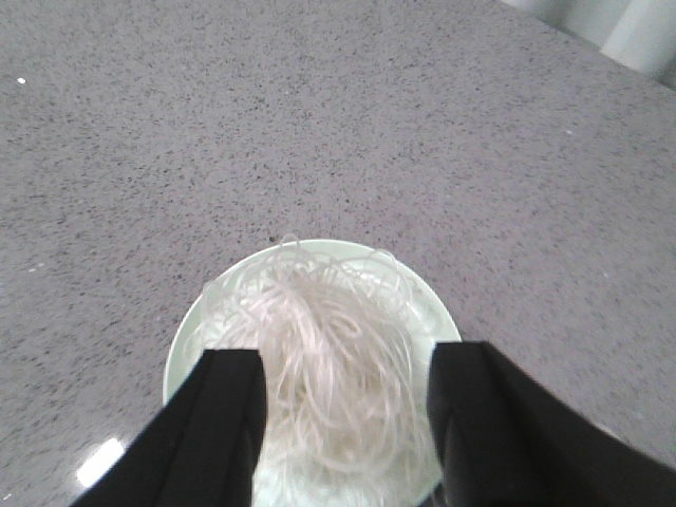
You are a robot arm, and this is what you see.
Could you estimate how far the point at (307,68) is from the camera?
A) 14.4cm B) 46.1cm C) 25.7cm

B) 46.1cm

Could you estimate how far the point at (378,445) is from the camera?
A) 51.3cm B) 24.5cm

B) 24.5cm

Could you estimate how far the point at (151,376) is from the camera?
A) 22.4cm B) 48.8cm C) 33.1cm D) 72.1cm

C) 33.1cm

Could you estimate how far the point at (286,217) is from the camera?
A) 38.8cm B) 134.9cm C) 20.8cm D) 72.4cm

A) 38.8cm

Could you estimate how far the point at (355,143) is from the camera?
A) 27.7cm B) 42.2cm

B) 42.2cm

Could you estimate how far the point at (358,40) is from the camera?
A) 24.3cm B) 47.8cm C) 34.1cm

B) 47.8cm

